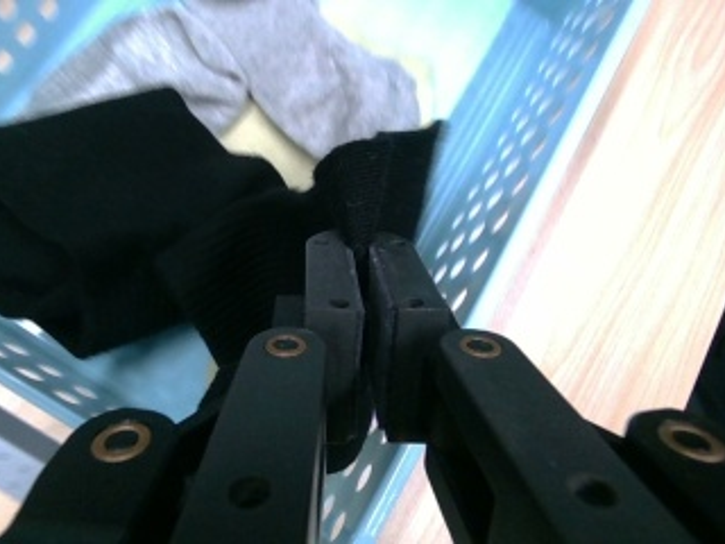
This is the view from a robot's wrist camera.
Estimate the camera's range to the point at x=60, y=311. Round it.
Close to 17 centimetres.
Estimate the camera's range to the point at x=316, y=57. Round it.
Close to 21 centimetres.
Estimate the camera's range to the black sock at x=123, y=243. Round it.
Close to 16 centimetres.
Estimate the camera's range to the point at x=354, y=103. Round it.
Close to 20 centimetres.
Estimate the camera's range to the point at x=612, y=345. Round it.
Close to 24 centimetres.
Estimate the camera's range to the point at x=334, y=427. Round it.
Close to 9 centimetres.
